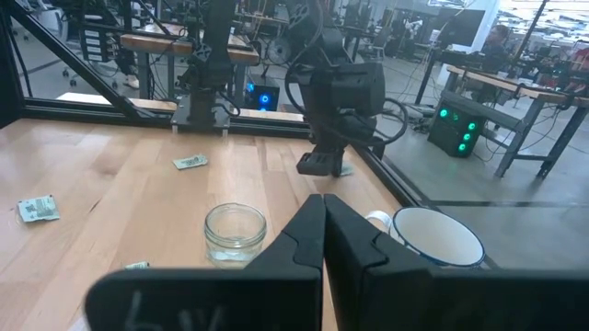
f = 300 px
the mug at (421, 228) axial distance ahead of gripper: 0.17 m
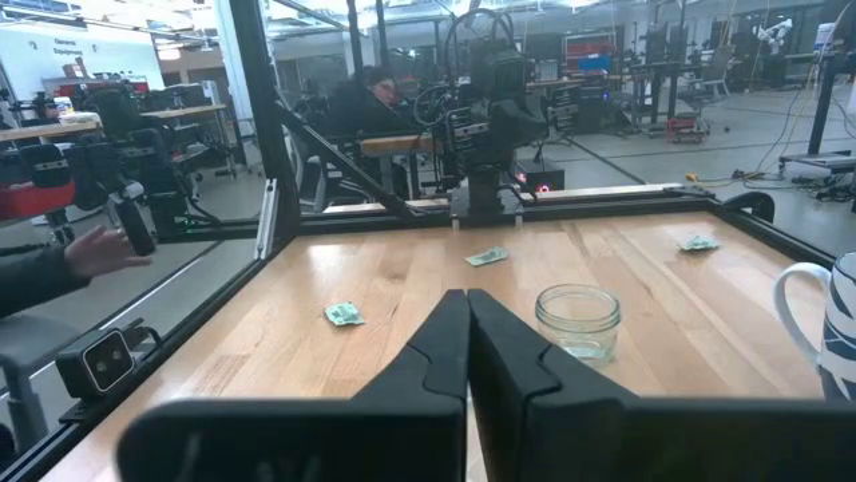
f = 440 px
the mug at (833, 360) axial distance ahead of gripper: 0.15 m
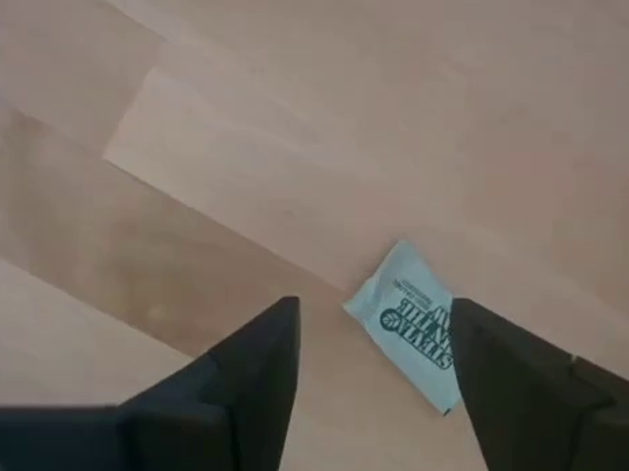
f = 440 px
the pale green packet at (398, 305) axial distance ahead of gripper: 0.05 m
